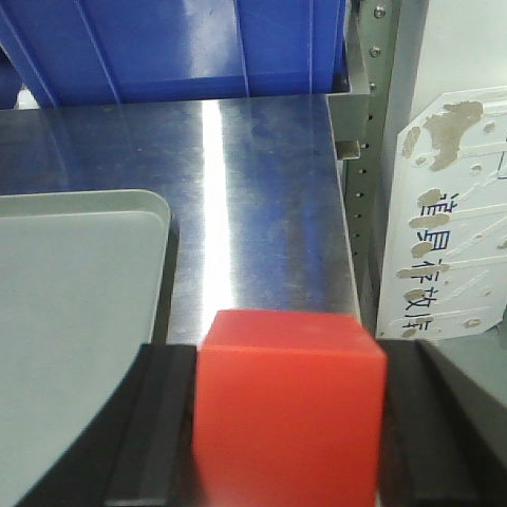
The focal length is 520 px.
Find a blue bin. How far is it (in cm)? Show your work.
Location: (77, 52)
Edge pixels: (6, 53), (337, 53)
Apparent size = 337 - 6 = 331 px
Real size ≈ 30.7 cm
Distance from the camera = focal length · real size / apparent size = 520 · 30.7 / 331 = 48.2 cm
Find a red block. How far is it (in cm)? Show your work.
Location: (290, 380)
Edge pixels: (196, 406), (381, 415)
Apparent size = √((381 - 196)² + (415 - 406)²) = 185 px
Real size ≈ 3.1 cm
Distance from the camera = focal length · real size / apparent size = 520 · 3.1 / 185 = 8.7 cm
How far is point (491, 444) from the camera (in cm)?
7.2
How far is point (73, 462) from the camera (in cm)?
7.2
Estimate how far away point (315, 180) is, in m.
0.442
